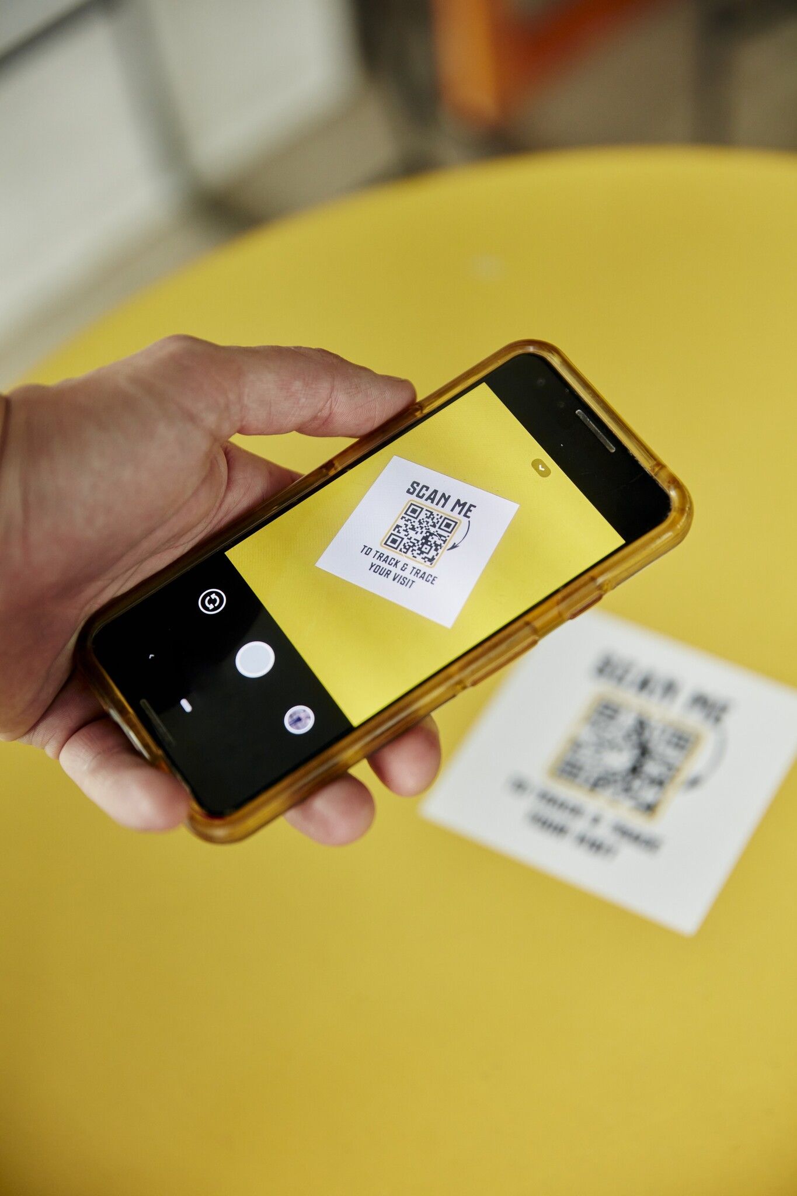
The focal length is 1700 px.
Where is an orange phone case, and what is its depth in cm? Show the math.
Position in the image: (440, 681)
Endpoints: (148, 757), (655, 456)
Size in the image = √((655 − 148)² + (757 − 456)²) = 590 px
Real size ≈ 14.3 cm
Distance = focal length × real size ÷ size in the image = 1700 × 14.3 ÷ 590 = 41.2 cm
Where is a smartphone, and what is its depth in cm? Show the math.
Position in the image: (379, 585)
Endpoints: (135, 743), (632, 432)
Size in the image = √((632 − 135)² + (743 − 432)²) = 586 px
Real size ≈ 14.6 cm
Distance = focal length × real size ÷ size in the image = 1700 × 14.6 ÷ 586 = 42.4 cm
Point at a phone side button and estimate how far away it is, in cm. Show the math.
Position in the image: (502, 658)
Endpoints: (464, 687), (535, 635)
Size in the image = √((535 − 464)² + (687 − 635)²) = 88 px
Real size ≈ 2.1 cm
Distance = focal length × real size ÷ size in the image = 1700 × 2.1 ÷ 88 = 40.6 cm
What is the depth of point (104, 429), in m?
0.418
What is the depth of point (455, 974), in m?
0.436
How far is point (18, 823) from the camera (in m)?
0.478
